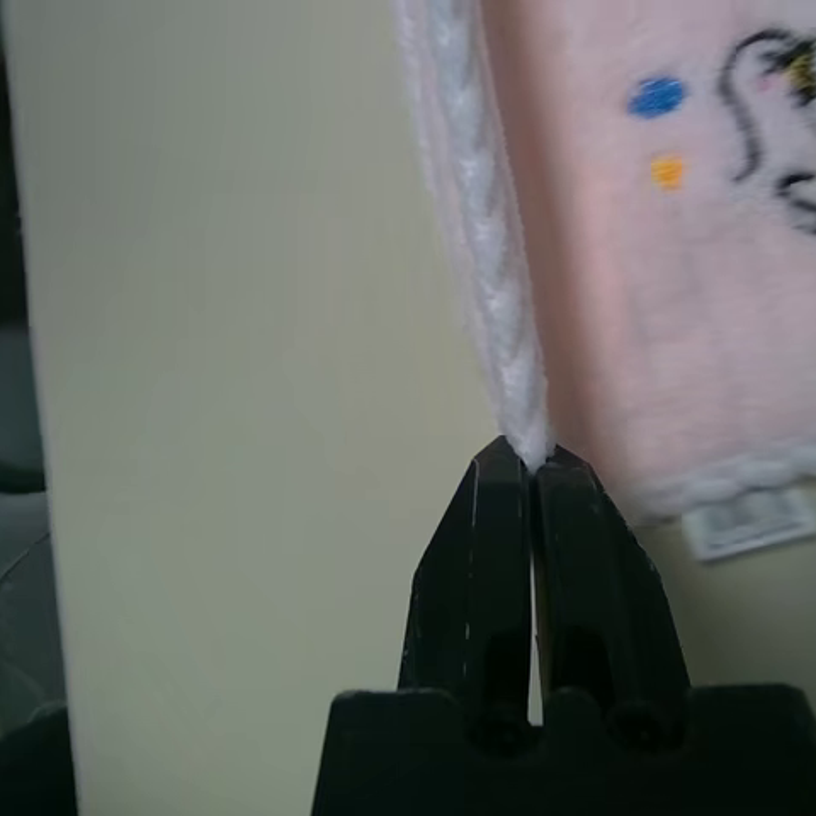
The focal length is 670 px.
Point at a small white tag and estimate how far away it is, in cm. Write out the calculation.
Location: (760, 519)
Opposite edges: (687, 537), (811, 507)
Apparent size = sqrt((811 - 687)^2 + (537 - 507)^2) = 128 px
Physical size: about 2.5 cm
Depth = focal length * physical size / apparent size = 670 * 2.5 / 128 = 13.1 cm
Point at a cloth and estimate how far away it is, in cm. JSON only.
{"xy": [764, 182], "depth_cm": 13.8}
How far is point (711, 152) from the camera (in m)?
0.141
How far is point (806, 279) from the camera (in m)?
0.135
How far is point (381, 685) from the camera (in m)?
0.153
